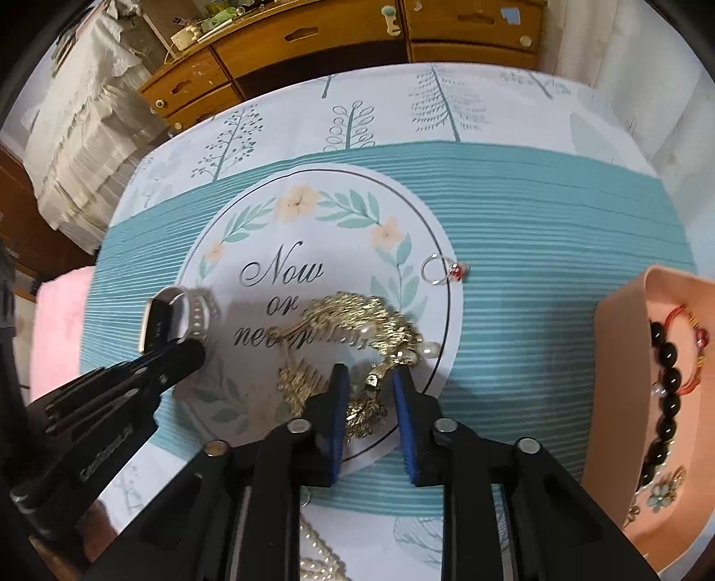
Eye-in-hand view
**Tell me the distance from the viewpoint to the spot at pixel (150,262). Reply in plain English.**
Somewhere near 20 cm.

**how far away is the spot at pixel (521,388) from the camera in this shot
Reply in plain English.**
12 cm, roughly.

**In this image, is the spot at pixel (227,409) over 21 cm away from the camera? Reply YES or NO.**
NO

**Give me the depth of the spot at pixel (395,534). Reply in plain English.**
11 cm, roughly.

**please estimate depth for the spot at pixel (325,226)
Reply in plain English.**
Looks like 16 cm.

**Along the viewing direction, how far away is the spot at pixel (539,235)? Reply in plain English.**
Roughly 14 cm.

